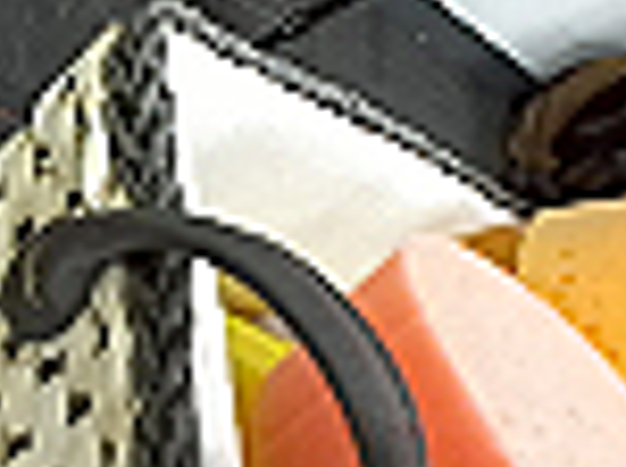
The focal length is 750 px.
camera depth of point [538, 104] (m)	1.95
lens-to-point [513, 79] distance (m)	1.99
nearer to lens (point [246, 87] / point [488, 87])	point [246, 87]
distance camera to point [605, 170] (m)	1.95
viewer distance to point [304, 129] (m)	0.37
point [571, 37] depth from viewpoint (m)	1.84
